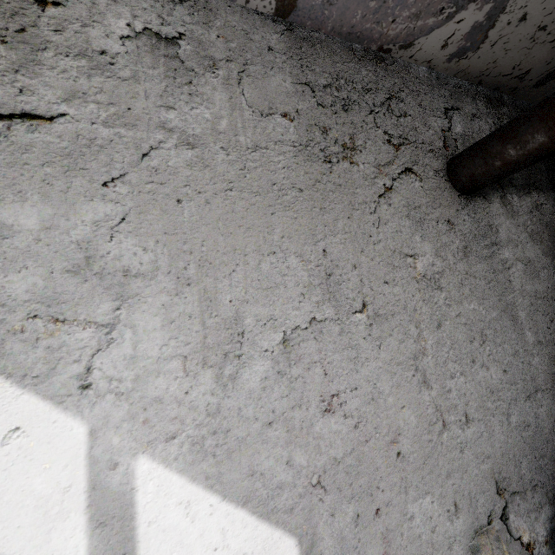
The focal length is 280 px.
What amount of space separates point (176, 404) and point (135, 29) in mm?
3275

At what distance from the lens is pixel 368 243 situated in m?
3.02

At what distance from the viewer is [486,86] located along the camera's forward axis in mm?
4625

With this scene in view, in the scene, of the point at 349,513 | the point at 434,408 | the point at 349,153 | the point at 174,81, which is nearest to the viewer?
the point at 349,513

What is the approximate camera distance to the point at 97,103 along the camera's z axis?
227 cm

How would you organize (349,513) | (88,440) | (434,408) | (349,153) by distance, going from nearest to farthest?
(88,440) → (349,513) → (434,408) → (349,153)

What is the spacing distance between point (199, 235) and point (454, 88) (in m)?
4.69

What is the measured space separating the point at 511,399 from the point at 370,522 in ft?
7.64

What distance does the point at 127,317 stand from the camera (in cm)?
203

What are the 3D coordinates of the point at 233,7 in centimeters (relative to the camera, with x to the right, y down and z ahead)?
(-47, -292, 300)

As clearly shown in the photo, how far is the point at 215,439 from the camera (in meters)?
2.09

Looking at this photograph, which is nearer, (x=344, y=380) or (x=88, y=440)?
(x=88, y=440)

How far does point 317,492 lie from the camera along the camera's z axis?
2285 millimetres

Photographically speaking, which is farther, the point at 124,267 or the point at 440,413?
the point at 440,413

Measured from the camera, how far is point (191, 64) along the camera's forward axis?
2.66m

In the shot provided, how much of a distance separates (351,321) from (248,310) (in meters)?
1.06

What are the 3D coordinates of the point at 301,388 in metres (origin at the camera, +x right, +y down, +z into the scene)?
(0.21, 0.96, 2.41)

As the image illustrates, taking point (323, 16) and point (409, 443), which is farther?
point (323, 16)

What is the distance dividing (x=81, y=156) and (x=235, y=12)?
92.6 inches

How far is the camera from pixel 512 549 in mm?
2908

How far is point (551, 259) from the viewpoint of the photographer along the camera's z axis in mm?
4324

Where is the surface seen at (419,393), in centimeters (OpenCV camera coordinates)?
(147, 120, 287)

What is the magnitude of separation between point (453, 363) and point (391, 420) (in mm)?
1075
